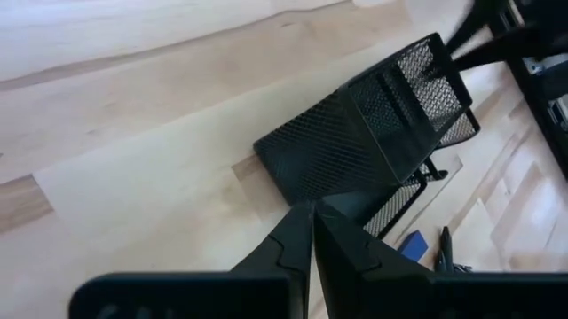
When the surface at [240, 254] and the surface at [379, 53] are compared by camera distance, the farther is the surface at [379, 53].
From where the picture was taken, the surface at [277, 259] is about 6.2 centimeters away.
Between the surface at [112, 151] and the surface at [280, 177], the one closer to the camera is the surface at [112, 151].
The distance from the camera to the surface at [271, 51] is 27.9 centimeters.
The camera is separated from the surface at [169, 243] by 18.6 centimeters.
